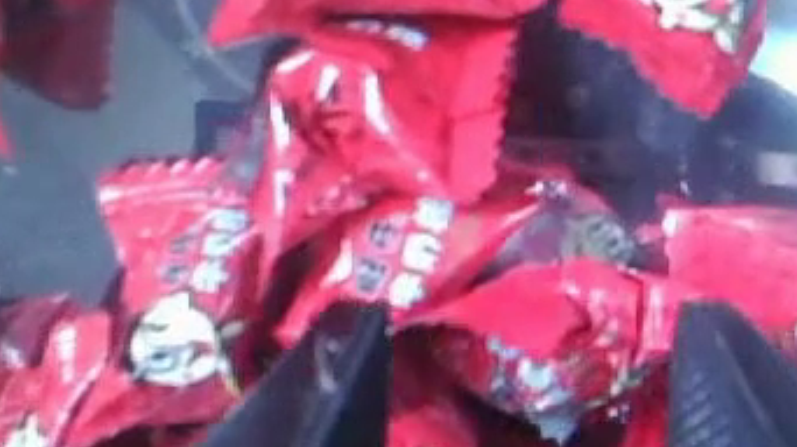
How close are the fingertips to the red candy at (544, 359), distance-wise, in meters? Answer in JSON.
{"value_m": 0.009}
